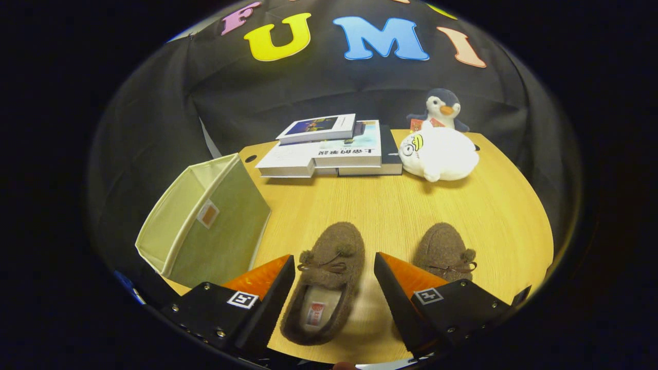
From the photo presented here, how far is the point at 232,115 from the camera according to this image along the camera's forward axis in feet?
2.32

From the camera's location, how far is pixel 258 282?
8.9 cm

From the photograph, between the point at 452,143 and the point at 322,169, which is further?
the point at 322,169

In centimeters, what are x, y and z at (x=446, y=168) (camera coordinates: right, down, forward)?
(23.8, -5.5, 29.6)

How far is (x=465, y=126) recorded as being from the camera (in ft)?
1.13

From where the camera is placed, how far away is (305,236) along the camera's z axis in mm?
312

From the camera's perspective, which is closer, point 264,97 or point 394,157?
point 394,157

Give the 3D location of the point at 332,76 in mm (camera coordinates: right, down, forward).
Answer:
(-4, -546, 545)

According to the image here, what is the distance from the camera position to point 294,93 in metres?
0.62

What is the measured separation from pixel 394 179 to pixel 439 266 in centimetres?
26.3

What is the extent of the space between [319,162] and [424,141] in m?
0.25

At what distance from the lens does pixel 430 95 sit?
335mm

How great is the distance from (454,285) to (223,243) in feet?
0.98

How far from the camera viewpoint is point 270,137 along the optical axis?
80.2 cm

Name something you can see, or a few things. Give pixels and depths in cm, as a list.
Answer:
- penguin plush (442, 110): 32.7 cm
- white plush toy (439, 151): 29.8 cm
- wooden table (390, 205): 32.9 cm
- pale green fabric storage box (205, 221): 19.1 cm

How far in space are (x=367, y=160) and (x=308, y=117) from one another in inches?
19.55

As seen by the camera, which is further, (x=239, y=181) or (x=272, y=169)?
(x=272, y=169)

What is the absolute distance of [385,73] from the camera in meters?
0.50
